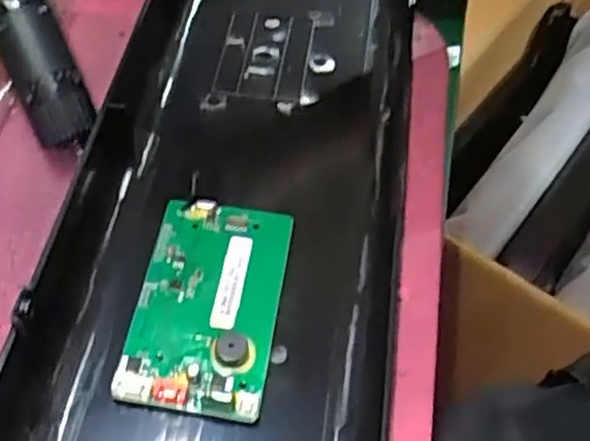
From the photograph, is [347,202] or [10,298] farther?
[347,202]

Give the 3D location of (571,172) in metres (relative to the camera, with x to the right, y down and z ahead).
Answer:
(0.303, -0.049, 0.852)

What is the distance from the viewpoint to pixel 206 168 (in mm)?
505

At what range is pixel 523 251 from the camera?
79.1 cm

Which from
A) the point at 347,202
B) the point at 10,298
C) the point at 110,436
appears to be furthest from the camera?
the point at 347,202

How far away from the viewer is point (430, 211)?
36.1cm

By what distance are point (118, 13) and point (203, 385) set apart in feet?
0.865

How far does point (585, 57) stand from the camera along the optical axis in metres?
0.964

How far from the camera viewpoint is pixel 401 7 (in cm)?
45.4

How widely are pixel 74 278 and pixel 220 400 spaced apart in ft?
0.306

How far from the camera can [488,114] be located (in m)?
1.026

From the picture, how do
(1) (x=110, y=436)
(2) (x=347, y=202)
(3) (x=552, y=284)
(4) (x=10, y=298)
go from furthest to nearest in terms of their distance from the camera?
(3) (x=552, y=284), (2) (x=347, y=202), (4) (x=10, y=298), (1) (x=110, y=436)

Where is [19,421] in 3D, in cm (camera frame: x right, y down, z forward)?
(-10.9, 7.9, 26.5)

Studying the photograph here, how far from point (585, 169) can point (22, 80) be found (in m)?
0.689

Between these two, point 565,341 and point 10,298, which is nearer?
point 10,298

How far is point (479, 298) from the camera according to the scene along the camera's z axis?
694mm

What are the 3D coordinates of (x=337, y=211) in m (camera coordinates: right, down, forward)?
(0.028, -0.005, 0.512)

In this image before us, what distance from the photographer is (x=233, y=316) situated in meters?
0.303

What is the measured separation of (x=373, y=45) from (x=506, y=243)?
0.422m

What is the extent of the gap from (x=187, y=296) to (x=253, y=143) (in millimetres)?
210

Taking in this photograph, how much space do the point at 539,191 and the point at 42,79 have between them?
0.629m

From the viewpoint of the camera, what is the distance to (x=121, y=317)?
304mm

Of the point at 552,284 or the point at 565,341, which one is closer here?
the point at 565,341
